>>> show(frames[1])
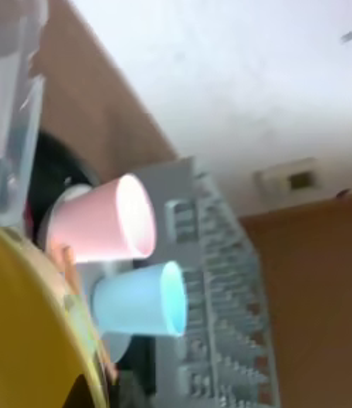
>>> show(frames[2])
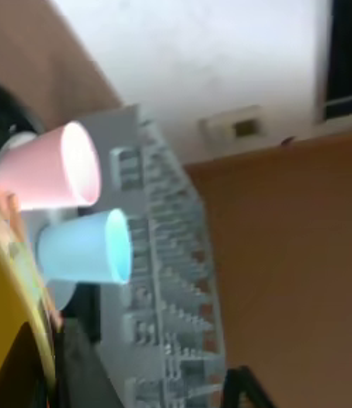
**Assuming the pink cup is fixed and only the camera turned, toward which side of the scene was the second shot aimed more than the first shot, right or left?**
right

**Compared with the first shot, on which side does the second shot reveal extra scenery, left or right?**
right

